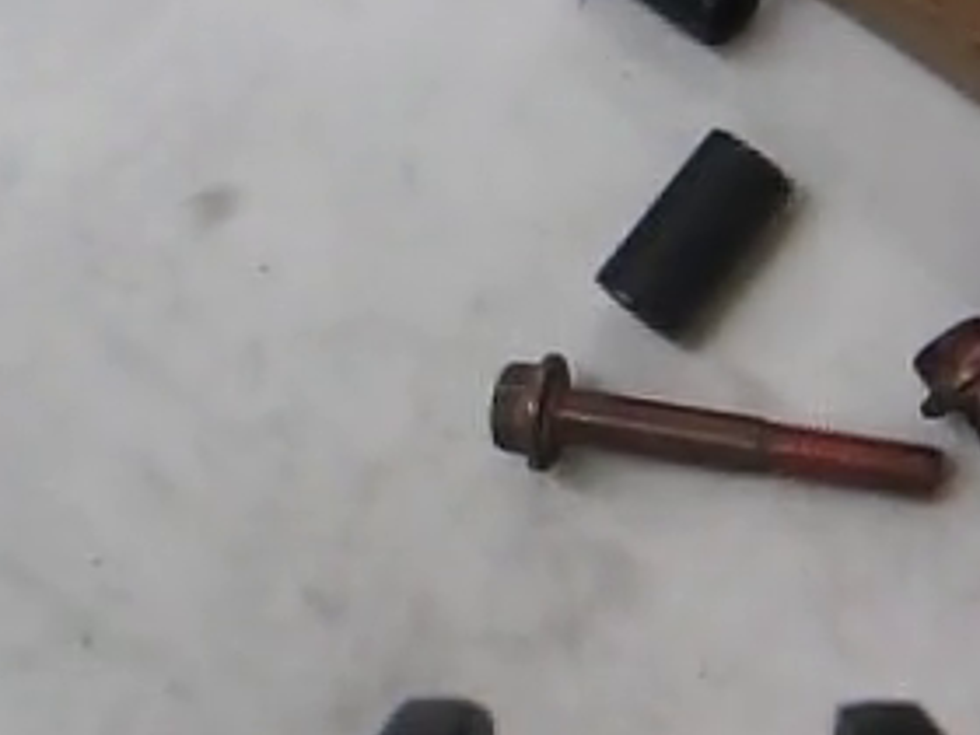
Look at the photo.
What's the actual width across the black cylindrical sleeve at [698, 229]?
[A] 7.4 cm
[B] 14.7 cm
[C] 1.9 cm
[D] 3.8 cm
C
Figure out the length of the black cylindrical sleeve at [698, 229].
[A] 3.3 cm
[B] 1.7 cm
A
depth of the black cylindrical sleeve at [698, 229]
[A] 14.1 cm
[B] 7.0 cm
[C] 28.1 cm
C
